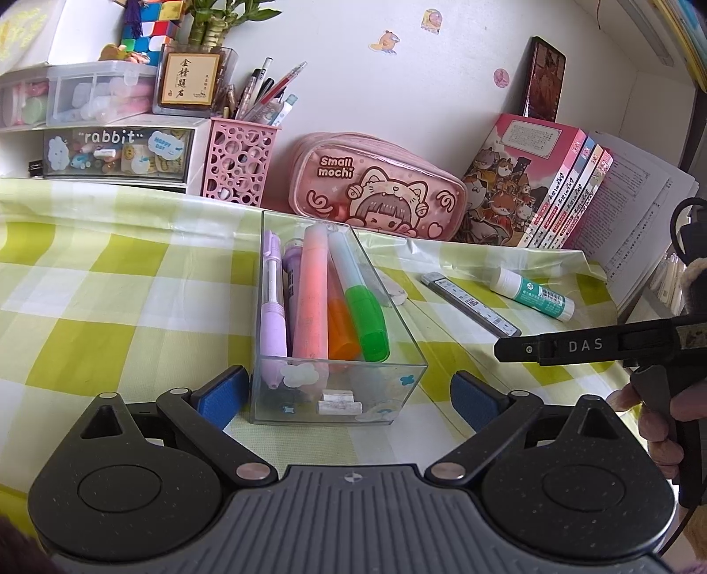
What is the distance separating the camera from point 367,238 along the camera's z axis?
1.113 feet

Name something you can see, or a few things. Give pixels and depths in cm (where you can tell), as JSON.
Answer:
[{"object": "clear plastic box", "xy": [345, 391]}, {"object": "pink highlighter", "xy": [312, 292], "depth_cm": 18.7}, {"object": "pink pen cup", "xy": [239, 164], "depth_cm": 32.3}, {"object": "purple pen", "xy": [274, 305], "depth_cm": 16.6}]

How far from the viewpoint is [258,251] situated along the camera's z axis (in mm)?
279

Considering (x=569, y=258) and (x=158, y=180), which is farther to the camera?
(x=569, y=258)

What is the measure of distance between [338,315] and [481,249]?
24.8cm

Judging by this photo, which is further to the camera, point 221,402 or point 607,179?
point 607,179

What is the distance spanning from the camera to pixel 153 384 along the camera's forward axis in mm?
137

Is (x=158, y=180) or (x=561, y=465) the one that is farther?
(x=158, y=180)

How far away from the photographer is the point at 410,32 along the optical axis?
33.0 centimetres

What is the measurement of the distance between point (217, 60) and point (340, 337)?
0.29m

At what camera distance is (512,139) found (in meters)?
0.39

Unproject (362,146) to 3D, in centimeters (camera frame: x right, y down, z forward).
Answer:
(1.0, -16.2, 32.8)

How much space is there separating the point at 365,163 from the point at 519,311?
23.6 centimetres

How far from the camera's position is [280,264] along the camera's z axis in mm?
209

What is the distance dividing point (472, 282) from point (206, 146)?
0.33m

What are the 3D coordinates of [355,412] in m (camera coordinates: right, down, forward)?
(0.001, 0.051, 0.141)

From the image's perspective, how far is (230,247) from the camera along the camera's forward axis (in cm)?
27.2

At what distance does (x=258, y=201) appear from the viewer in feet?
1.16
